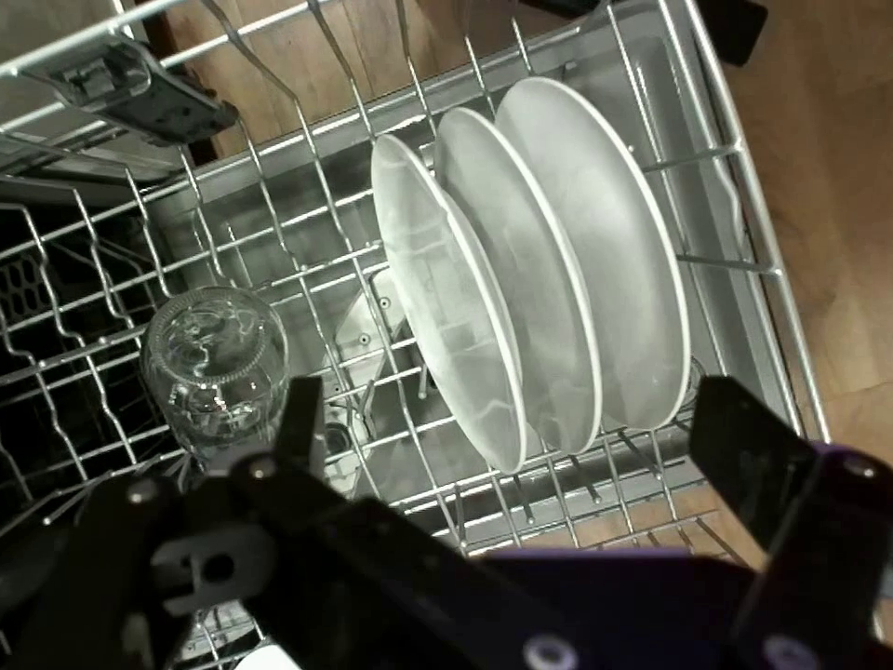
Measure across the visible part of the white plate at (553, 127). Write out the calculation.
Actual size ≈ 17.1 cm
Edge pixels: (544, 78), (671, 416)
Size in the image = √((671 − 544)² + (416 − 78)²) = 361 px
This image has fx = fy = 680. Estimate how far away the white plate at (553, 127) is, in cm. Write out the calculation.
Depth = focal length × actual size ÷ size in the image = 680 × 17.1 ÷ 361 = 32.2 cm
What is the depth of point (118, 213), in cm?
48.8
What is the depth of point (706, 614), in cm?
8.5
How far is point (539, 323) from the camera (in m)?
0.35
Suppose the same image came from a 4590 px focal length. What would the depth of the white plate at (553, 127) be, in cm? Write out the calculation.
Depth = focal length × actual size ÷ size in the image = 4590 × 17.1 ÷ 361 = 217.4 cm
